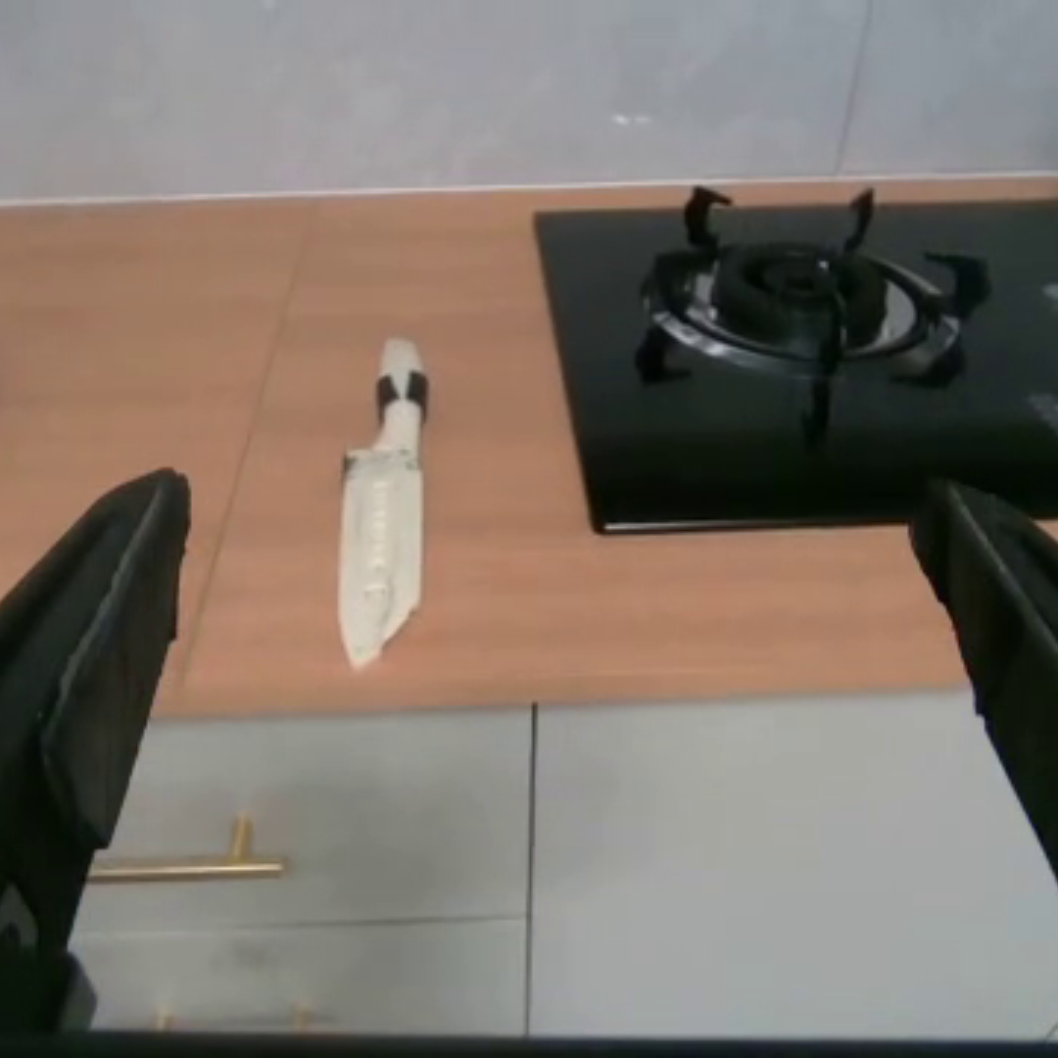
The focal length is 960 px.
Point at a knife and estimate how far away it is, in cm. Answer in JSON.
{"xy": [383, 533], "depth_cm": 48.1}
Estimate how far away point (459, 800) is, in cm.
50.0
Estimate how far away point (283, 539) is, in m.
0.496
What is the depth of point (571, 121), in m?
0.837
